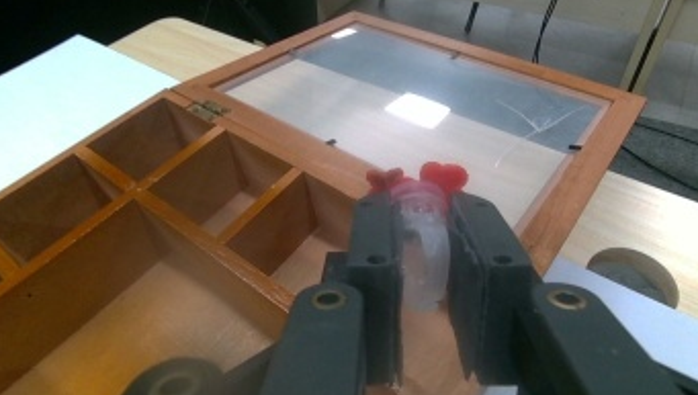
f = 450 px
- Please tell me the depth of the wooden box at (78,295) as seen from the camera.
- 9.3 inches.
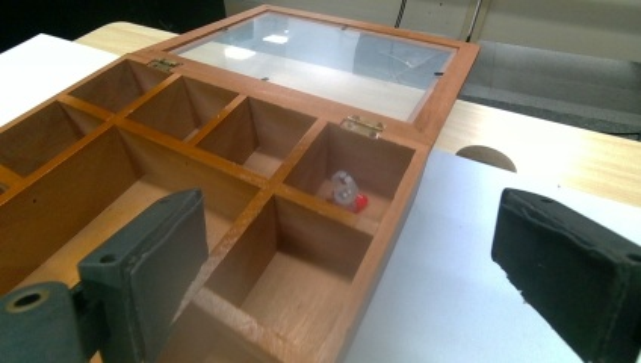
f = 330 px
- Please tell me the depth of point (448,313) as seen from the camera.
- 6.9 inches.
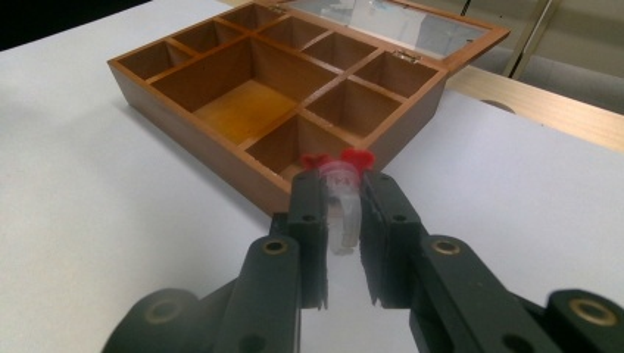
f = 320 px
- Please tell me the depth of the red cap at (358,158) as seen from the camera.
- 4.4 inches.
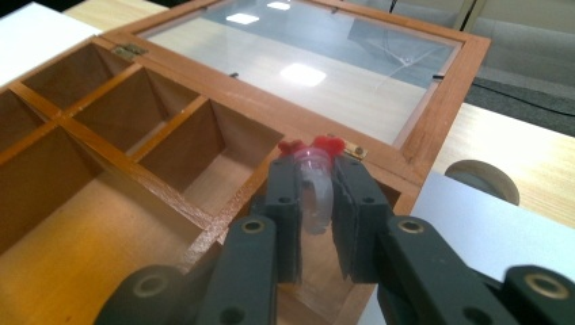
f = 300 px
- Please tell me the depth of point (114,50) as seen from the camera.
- 8.5 inches.
